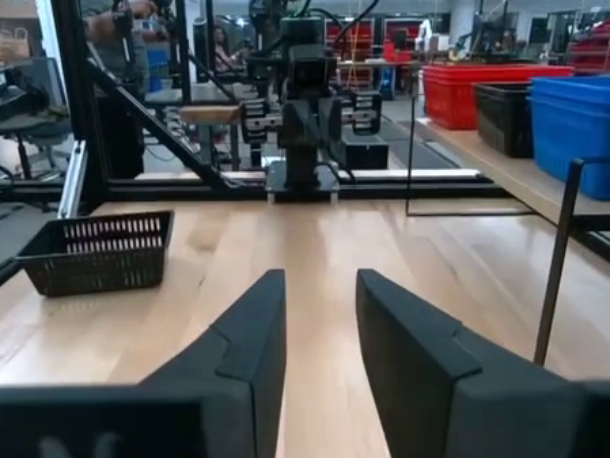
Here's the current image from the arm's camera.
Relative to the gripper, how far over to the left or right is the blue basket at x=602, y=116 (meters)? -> About 0.19 meters right, I think.
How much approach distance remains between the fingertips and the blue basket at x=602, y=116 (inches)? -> The blue basket at x=602, y=116: 7 inches.
